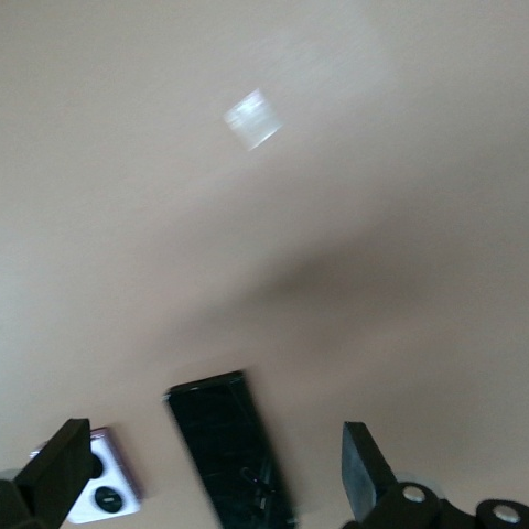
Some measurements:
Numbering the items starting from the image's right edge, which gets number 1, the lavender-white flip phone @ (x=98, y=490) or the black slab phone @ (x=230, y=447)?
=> the black slab phone
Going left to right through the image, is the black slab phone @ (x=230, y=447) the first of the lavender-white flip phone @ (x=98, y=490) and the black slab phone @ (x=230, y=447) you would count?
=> no
